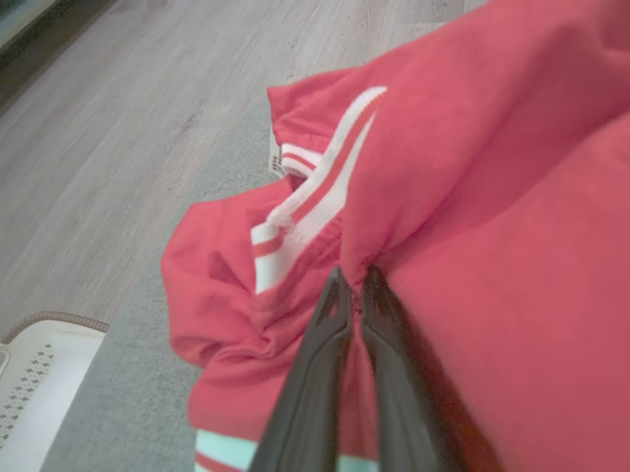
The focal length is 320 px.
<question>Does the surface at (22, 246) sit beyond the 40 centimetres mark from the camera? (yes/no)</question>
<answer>yes</answer>
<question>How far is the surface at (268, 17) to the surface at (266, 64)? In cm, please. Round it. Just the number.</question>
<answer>28</answer>
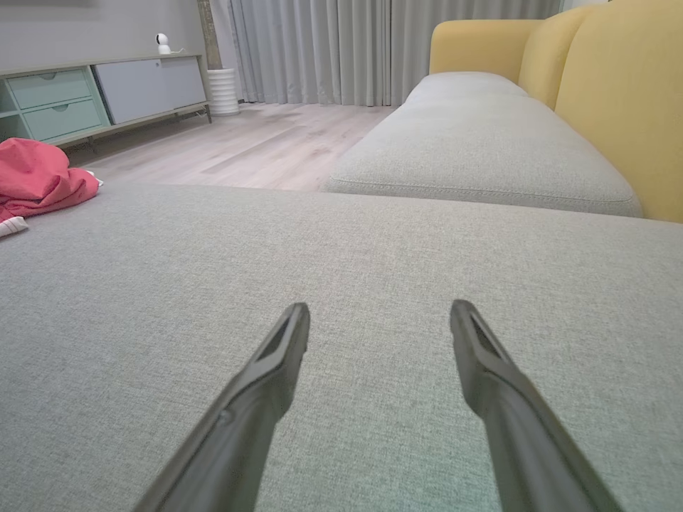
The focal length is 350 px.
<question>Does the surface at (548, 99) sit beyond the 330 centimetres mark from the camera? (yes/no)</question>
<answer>no</answer>
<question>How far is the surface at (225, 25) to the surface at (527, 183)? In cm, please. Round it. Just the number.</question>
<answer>398</answer>
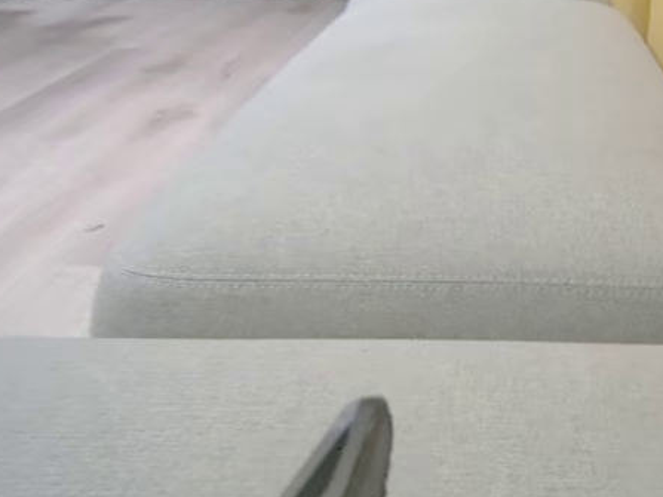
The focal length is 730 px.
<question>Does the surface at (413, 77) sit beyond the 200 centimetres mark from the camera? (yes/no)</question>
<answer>no</answer>
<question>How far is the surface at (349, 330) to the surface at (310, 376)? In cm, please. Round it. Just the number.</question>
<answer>17</answer>
